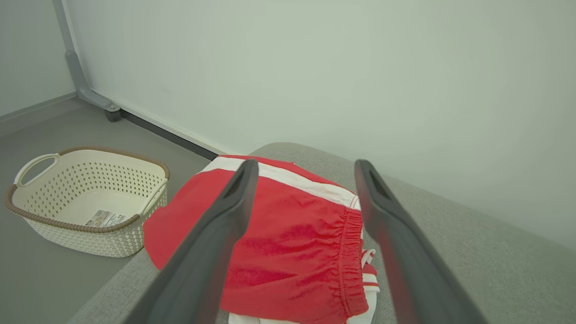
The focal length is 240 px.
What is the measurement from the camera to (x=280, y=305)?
0.170 meters

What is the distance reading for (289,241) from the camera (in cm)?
19.8

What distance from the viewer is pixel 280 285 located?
0.172 m

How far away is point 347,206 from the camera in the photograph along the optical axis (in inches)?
8.91

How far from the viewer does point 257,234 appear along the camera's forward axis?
20.4cm

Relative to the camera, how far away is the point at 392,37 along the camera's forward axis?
15.57 inches

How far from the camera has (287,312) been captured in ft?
0.557
